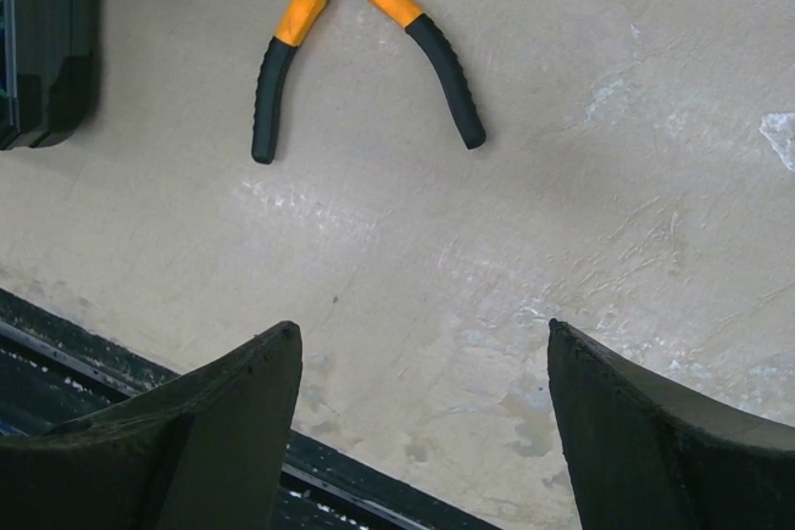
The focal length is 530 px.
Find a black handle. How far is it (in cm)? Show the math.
Location: (424, 31)
Endpoints: (417, 18), (483, 143)
Span in the image = √((483 − 417)² + (143 − 18)²) = 141 px
True span ≈ 5.9 cm
Distance from the camera = focal length × true span ÷ span in the image = 530 × 5.9 ÷ 141 = 22.2 cm
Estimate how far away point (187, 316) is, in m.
0.309
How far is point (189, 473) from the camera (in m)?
0.077
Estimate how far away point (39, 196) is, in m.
0.310
